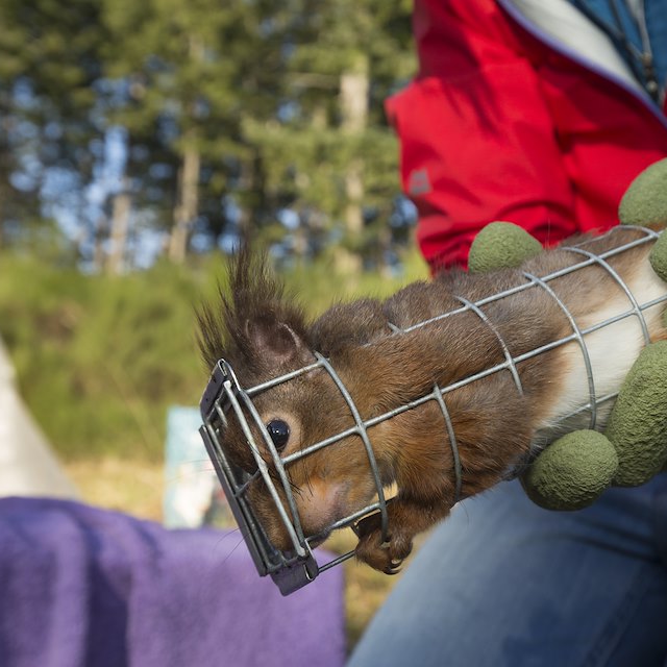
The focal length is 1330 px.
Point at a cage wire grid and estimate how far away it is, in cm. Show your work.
Location: (279, 482)
Endpoints: (229, 502), (655, 236)
Size in pixels = sqrt((655 - 229)**2 + (502 - 236)**2) = 502 px
True size ~ 20.6 cm
Distance from the camera = focal length * true size / size in pixels = 1330 * 20.6 / 502 = 54.6 cm
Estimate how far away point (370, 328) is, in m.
0.580
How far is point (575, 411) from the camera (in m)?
0.592
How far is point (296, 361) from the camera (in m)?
0.568
